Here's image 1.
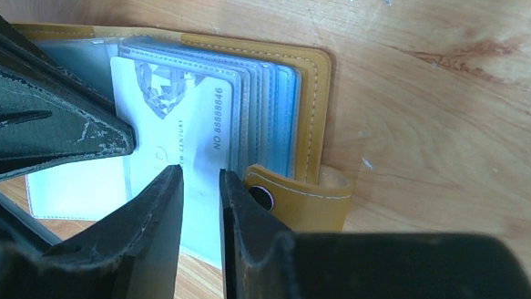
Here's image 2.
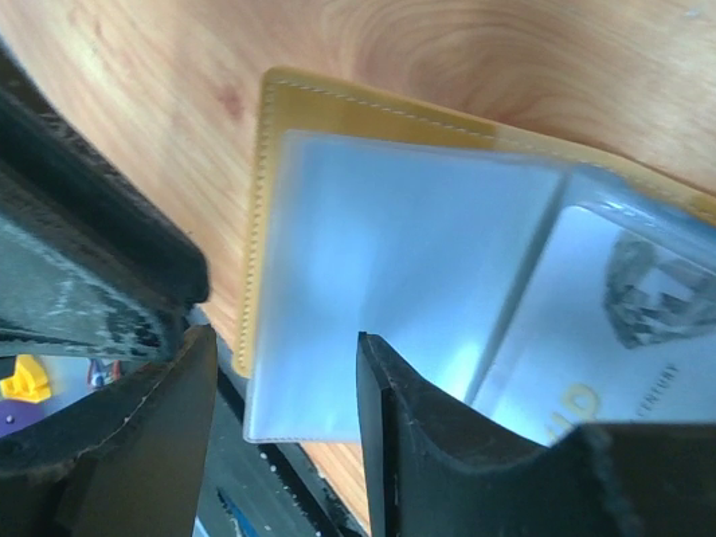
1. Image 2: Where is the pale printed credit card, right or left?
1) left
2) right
2) right
